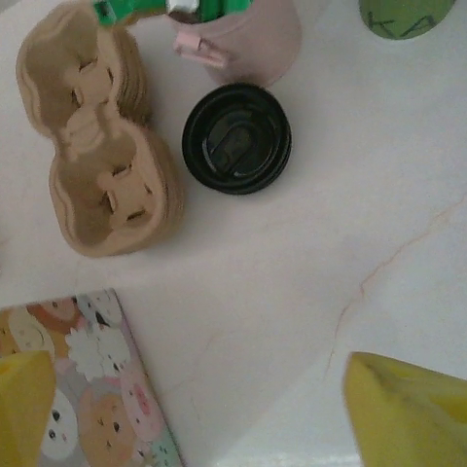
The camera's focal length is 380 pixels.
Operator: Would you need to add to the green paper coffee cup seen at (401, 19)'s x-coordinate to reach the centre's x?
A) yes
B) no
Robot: B) no
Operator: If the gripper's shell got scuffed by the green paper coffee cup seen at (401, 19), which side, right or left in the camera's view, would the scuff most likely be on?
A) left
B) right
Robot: B) right
